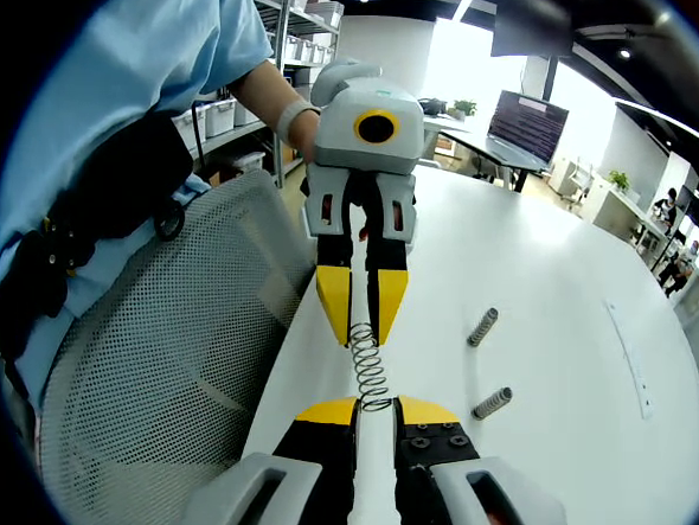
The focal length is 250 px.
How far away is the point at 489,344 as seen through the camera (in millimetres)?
261

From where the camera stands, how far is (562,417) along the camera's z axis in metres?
0.172

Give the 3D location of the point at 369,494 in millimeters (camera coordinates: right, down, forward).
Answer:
(11, 193, 143)

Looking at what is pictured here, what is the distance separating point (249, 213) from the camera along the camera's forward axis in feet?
0.910

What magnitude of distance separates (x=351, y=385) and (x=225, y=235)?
0.673 ft

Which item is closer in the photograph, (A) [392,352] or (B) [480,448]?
(B) [480,448]

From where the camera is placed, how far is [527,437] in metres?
0.165

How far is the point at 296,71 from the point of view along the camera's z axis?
8.824 ft

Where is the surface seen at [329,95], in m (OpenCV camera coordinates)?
(-0.016, -0.115, 0.146)

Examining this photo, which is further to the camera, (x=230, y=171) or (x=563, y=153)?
(x=563, y=153)

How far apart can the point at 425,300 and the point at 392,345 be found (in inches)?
3.34

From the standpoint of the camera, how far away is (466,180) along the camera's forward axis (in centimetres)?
67.8

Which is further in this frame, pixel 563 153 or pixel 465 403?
pixel 563 153

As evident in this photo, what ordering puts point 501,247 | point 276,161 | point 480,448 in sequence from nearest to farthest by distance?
1. point 480,448
2. point 501,247
3. point 276,161

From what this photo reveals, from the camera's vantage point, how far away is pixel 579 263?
40.8cm

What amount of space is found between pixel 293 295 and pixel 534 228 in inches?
22.77

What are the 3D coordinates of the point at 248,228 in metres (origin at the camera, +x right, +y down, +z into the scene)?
(-0.120, -0.042, 0.279)

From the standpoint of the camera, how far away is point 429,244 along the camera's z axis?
1.333ft

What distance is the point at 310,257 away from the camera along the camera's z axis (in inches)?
14.22

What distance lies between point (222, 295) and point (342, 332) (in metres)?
0.167

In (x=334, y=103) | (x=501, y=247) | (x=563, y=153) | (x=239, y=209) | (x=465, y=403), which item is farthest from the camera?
(x=563, y=153)

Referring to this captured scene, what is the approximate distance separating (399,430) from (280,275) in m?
0.277

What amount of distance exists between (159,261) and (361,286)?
0.794ft
